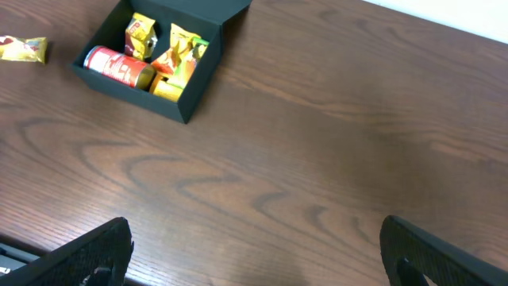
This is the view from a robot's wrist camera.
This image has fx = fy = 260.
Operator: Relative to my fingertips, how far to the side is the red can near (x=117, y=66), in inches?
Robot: 9 in left.
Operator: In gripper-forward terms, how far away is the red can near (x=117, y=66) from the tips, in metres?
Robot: Approx. 0.37 m.
